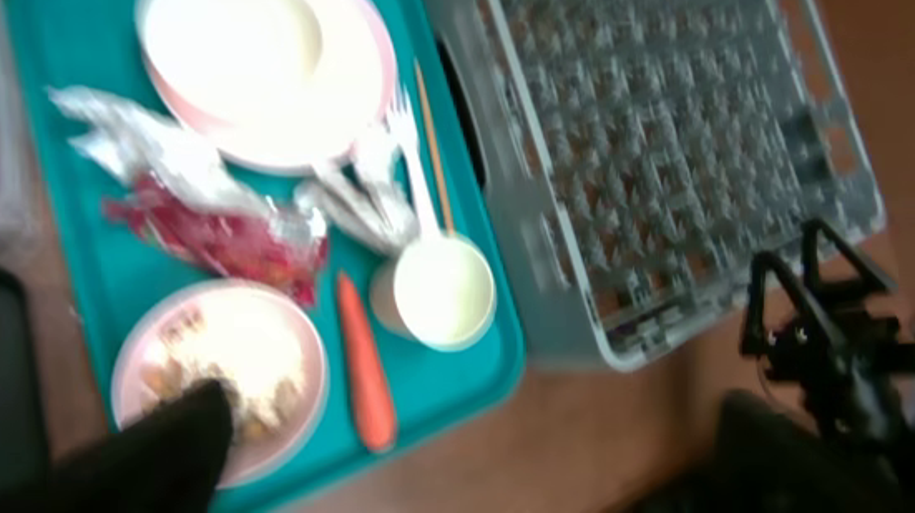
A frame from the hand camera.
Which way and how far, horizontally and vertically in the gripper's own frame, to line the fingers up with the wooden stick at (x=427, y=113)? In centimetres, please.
4.2 cm left, 5.7 cm down.

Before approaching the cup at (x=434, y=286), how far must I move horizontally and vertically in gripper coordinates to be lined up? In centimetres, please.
2.8 cm left, 13.8 cm down.

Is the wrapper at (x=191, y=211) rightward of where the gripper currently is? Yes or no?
No.

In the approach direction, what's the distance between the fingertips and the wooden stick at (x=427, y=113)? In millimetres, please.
401 mm.

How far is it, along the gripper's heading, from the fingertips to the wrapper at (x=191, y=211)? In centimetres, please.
24.9 cm.

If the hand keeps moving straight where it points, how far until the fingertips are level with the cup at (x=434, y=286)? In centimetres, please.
24.6 cm.

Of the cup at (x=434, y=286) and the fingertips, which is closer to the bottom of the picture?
The fingertips.

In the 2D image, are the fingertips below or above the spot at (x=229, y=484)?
Above.

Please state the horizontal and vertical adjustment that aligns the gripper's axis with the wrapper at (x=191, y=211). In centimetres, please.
18.7 cm left, 8.1 cm down.

